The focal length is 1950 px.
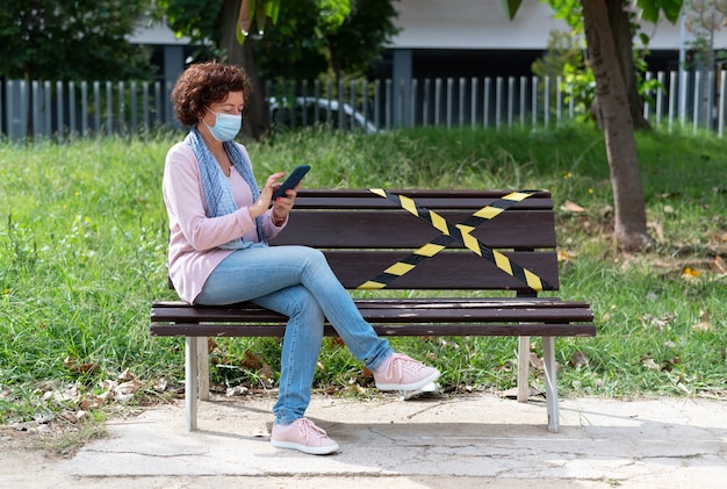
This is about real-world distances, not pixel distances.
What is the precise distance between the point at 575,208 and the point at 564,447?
7.31 meters

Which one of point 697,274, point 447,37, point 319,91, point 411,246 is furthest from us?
point 447,37

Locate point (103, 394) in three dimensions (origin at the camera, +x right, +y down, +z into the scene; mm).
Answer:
(-1098, 634, 8238)

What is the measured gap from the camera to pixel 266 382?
892 centimetres

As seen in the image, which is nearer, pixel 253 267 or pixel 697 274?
pixel 253 267

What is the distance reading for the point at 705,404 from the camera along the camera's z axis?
8455mm

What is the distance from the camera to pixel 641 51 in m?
27.1

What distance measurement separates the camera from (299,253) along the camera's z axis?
24.0 feet

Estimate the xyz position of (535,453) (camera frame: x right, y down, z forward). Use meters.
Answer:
(0.63, 0.77, 7.15)

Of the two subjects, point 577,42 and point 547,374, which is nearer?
point 547,374

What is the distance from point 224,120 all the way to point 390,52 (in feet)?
120

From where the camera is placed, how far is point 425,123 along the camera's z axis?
953 inches

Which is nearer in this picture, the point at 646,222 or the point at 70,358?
the point at 70,358

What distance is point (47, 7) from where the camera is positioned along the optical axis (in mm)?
29932

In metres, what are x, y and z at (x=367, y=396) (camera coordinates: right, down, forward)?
(0.02, 0.68, 8.64)

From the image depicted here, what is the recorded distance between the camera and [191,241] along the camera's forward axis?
7287mm

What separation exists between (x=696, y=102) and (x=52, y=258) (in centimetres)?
1959

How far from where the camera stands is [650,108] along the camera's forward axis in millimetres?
33484

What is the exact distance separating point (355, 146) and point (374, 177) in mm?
2060

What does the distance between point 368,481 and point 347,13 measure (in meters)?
21.3

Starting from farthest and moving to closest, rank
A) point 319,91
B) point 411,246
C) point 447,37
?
point 447,37 → point 319,91 → point 411,246

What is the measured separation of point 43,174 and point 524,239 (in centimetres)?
732

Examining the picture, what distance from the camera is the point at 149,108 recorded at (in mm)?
25582
